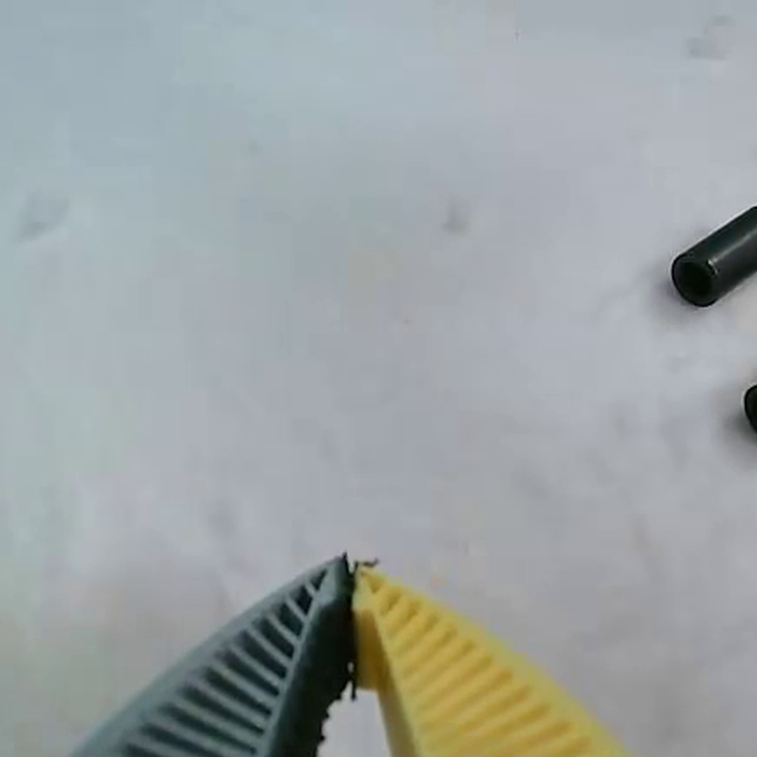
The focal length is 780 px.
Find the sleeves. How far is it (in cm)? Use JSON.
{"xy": [731, 256], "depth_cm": 22.7}
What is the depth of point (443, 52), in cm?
30.9
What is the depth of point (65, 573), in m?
0.196
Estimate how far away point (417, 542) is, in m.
0.198
